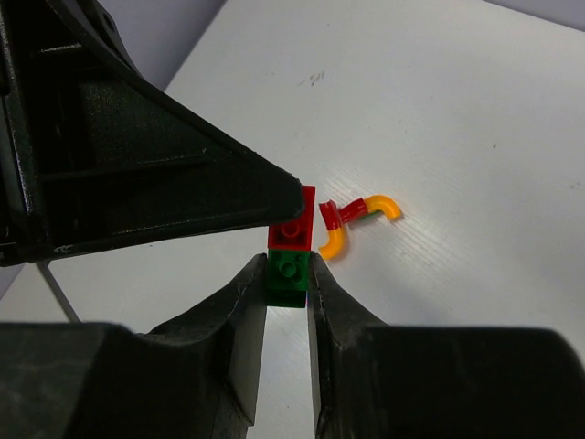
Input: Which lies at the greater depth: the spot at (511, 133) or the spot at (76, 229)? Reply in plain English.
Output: Between the spot at (76, 229) and the spot at (511, 133), the one that lies farther from the camera is the spot at (511, 133).
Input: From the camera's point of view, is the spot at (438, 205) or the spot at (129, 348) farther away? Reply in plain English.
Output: Out of the spot at (129, 348) and the spot at (438, 205), the one further from the camera is the spot at (438, 205).
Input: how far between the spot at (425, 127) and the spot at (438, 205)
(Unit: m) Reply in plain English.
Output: The vector from the spot at (425, 127) to the spot at (438, 205) has a length of 0.094 m.
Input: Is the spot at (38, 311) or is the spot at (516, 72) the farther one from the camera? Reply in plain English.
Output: Between the spot at (38, 311) and the spot at (516, 72), the greater distance from the camera belongs to the spot at (38, 311).
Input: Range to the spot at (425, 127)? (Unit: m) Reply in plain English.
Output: Judging by eye, the spot at (425, 127) is 0.415 m from the camera.
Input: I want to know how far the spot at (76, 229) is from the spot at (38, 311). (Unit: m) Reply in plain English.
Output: From the spot at (76, 229) to the spot at (38, 311) it is 0.655 m.
